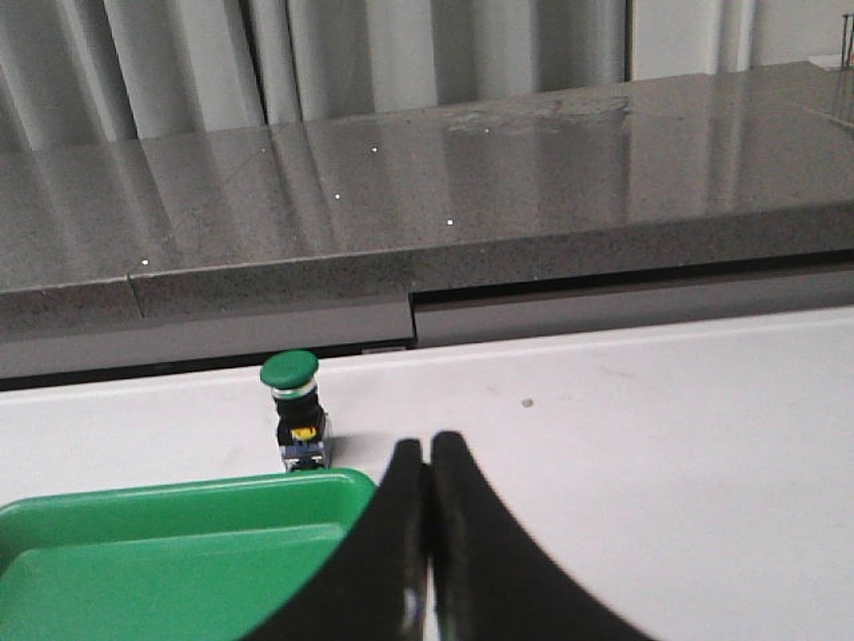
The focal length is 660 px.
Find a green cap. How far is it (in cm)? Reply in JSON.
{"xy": [286, 370], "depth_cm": 42.0}
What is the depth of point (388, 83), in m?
1.06
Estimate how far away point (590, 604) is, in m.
0.07
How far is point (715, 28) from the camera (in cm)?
102.1
